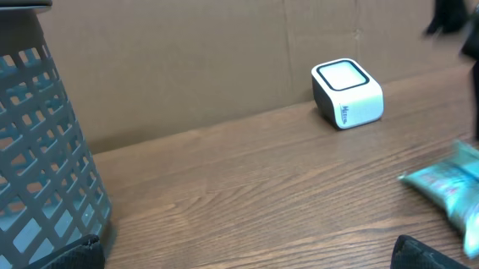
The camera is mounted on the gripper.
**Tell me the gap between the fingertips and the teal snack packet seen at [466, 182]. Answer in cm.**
Approximately 29.5 cm.

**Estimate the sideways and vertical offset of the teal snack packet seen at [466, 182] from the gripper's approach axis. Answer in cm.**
23.0 cm right; 7.7 cm down.

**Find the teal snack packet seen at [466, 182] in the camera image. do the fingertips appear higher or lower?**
Lower.

